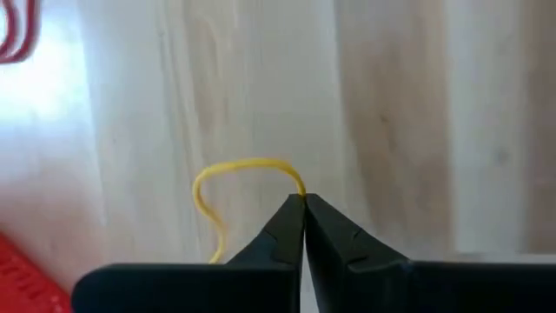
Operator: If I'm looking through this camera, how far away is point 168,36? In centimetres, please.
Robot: Roughly 13.9 cm.
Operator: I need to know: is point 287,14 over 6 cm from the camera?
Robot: Yes.
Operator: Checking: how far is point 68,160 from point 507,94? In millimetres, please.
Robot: Roughly 218 mm.
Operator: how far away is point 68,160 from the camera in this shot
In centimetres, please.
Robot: Roughly 16.0 cm.
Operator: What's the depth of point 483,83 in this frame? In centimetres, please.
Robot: Roughly 11.1 cm.
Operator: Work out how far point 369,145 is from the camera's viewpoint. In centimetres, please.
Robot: Roughly 12.3 cm.
